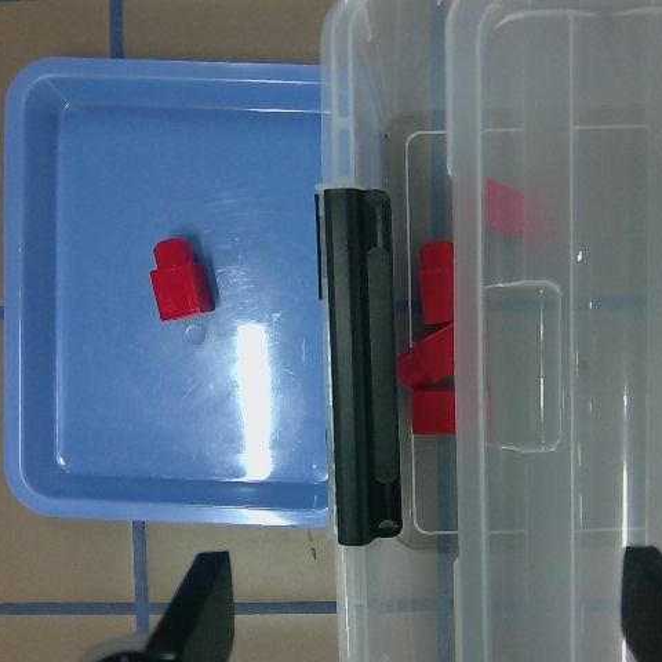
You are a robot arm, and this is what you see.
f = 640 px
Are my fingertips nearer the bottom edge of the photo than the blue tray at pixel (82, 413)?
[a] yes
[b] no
a
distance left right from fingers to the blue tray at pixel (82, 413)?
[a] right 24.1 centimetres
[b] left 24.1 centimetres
b
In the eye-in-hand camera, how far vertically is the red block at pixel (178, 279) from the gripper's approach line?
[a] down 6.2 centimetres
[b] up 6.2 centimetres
b
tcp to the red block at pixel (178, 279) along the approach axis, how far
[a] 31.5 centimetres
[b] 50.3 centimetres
a
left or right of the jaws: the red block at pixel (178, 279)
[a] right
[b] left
b
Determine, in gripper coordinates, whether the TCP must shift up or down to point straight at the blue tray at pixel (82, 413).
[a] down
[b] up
a
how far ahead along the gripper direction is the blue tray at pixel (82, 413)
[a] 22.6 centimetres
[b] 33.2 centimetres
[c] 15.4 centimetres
b
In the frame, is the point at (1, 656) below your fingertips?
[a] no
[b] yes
b
